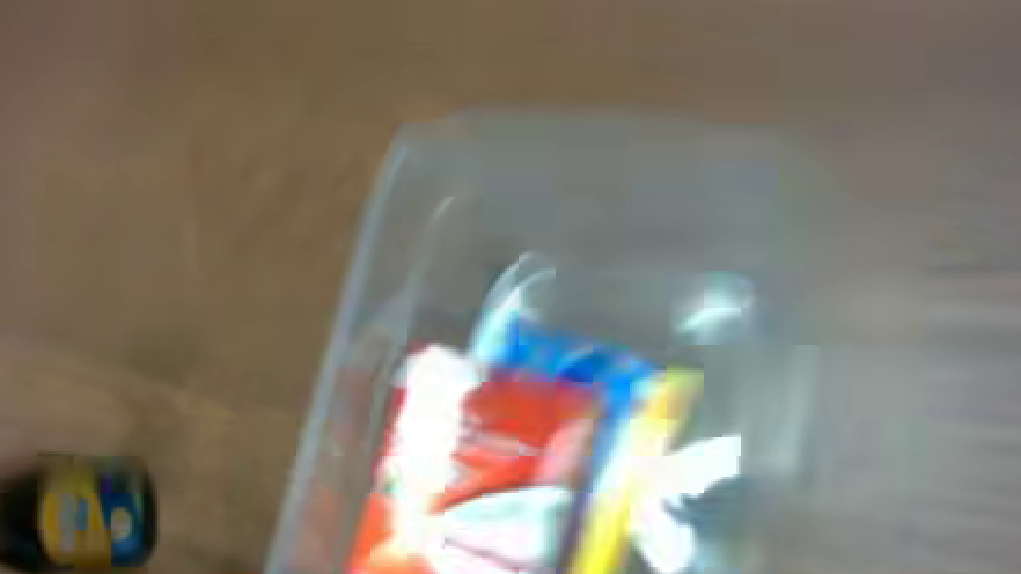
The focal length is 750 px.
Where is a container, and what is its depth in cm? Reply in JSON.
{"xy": [598, 225], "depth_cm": 32.2}
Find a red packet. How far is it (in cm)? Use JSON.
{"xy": [485, 457], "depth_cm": 26.2}
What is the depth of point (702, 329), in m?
0.30
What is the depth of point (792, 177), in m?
0.30
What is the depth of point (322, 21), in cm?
39.2
